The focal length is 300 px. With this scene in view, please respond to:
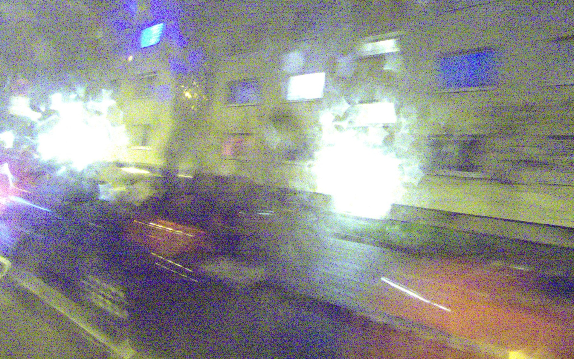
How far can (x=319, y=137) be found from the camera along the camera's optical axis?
1294 centimetres

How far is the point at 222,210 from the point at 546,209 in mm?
9946

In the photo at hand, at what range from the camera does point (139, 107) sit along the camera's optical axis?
16.7 metres

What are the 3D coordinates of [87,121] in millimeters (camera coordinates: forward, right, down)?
(21328, -14543, -4590)

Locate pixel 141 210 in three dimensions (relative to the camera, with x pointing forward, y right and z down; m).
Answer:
(2.58, -1.29, 0.19)

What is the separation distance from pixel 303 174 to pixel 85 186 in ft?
34.8

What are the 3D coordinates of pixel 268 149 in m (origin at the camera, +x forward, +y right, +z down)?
(14.29, -0.96, -1.78)

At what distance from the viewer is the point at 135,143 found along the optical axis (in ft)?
57.4

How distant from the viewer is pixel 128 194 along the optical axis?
2.81 meters

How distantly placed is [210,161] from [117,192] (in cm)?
1387

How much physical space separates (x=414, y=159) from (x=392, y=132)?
1281 mm

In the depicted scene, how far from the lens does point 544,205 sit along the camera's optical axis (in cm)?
864

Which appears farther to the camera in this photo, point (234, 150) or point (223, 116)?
point (223, 116)

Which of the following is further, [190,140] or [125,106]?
[125,106]

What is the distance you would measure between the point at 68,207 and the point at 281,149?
37.2ft

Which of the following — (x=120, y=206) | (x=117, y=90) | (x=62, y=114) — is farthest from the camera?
(x=62, y=114)

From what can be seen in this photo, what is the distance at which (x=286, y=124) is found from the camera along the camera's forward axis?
13.9m

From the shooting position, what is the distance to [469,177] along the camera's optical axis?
9.71 m

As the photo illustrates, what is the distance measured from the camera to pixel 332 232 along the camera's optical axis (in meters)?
8.21

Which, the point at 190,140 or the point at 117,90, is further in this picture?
the point at 117,90

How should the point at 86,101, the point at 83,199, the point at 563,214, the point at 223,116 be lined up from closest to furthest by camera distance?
1. the point at 83,199
2. the point at 563,214
3. the point at 223,116
4. the point at 86,101

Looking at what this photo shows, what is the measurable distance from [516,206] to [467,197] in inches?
52.1

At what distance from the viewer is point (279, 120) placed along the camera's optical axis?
14.2 metres
